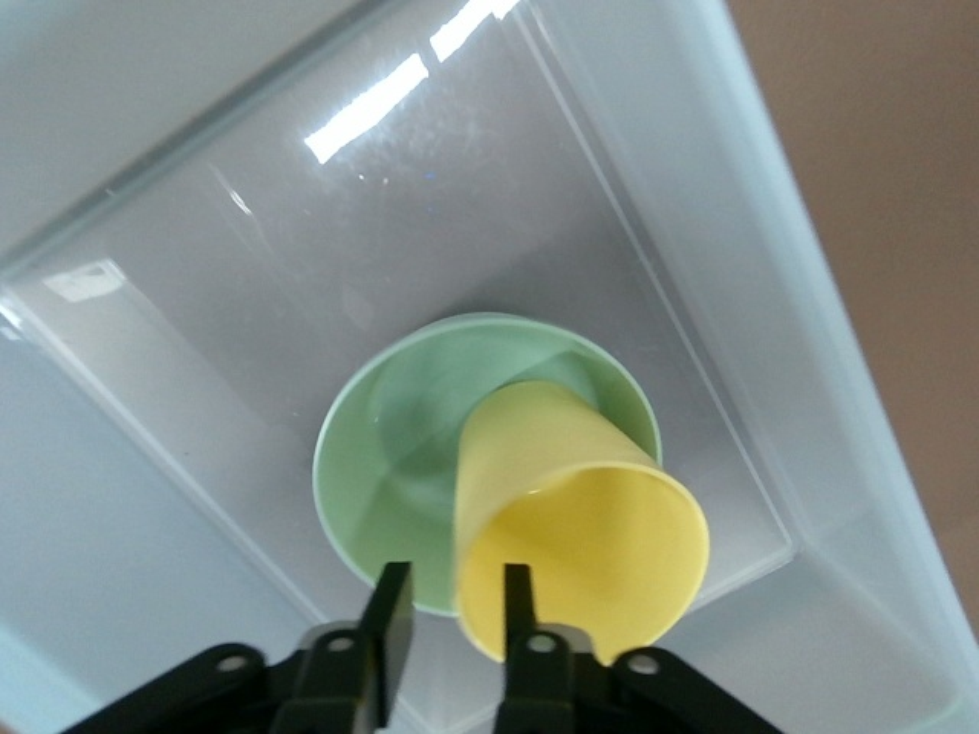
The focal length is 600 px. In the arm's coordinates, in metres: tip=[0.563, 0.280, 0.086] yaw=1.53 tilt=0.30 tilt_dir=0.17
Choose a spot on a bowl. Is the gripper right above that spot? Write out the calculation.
Bowl: pixel (398, 444)
Spot straight below the gripper: (457, 597)
Gap right in the picture ≈ -0.022 m
Gap up in the picture ≈ 0.007 m
Picture right, in the arm's axes = (cos(yaw), sin(yaw)) = (cos(1.53), sin(1.53)) = (0.041, 0.999)
Picture up, in the arm's axes = (-sin(yaw), cos(yaw)) = (-0.999, 0.041)
Move = gap right × picture right + gap up × picture up = -0.022 × (0.041, 0.999) + 0.007 × (-0.999, 0.041) = (-0.008, -0.022) m
Target = tip + move = (0.563, 0.280) + (-0.008, -0.022) = (0.555, 0.258) m
Length of the move = √((-0.008)² + (-0.022)²) = 0.023 m
Lined up (within 0.02 m)? 0.023 ≥ 0.02, so no
